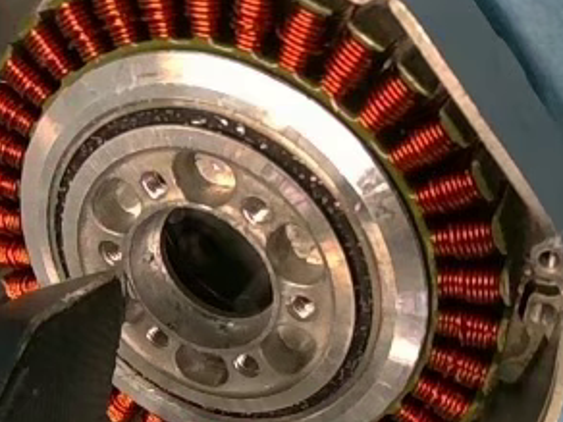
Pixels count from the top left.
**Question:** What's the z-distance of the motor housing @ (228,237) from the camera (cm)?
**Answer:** 10.2 cm

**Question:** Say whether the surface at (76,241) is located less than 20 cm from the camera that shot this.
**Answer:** Yes

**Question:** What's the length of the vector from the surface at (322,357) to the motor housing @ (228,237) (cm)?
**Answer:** 2.0 cm

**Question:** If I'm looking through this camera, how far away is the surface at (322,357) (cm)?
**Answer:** 10.0 cm

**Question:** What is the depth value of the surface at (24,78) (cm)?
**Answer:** 10.1 cm

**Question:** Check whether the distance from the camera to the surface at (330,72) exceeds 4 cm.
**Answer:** Yes

